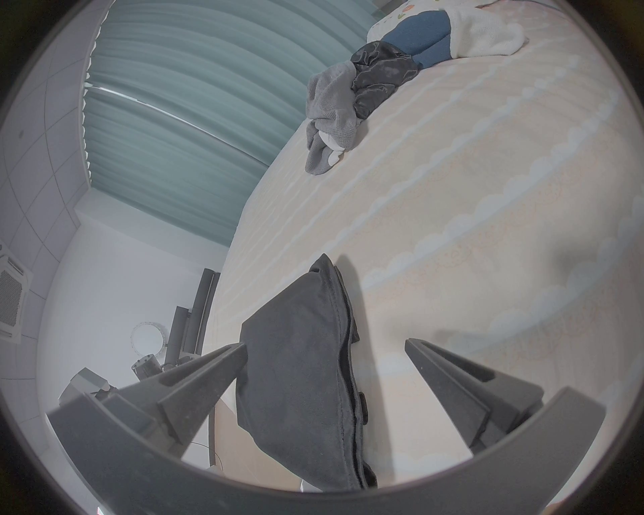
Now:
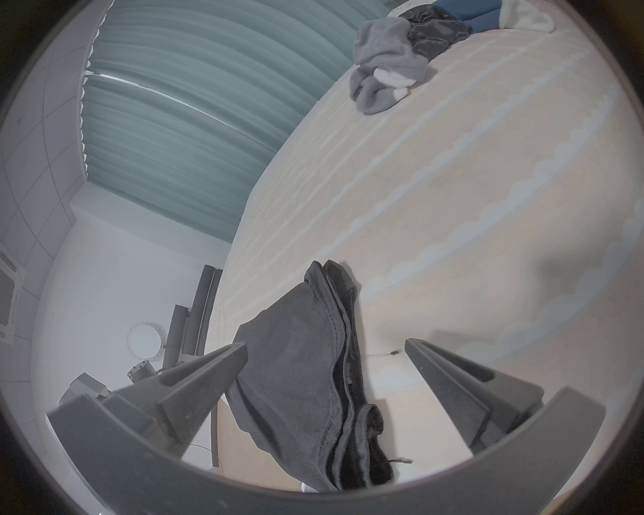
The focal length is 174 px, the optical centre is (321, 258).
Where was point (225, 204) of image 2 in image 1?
[222, 211]
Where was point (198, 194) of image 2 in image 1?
[196, 202]
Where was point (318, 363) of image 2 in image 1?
[255, 364]
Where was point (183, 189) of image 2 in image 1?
[183, 198]
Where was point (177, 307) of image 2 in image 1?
[178, 308]
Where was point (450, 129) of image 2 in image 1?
[341, 219]
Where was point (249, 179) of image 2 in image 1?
[244, 189]
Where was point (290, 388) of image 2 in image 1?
[244, 377]
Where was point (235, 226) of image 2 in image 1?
[232, 231]
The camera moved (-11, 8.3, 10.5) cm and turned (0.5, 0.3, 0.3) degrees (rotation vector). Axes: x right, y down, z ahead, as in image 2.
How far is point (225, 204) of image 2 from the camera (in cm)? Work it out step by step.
In image 1: (222, 211)
Lens distortion: too large to triangulate
Depth by eye ≈ 186.8 cm
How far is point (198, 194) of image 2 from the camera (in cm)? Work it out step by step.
In image 1: (196, 202)
Lens distortion: too large to triangulate
Depth by eye ≈ 170.2 cm
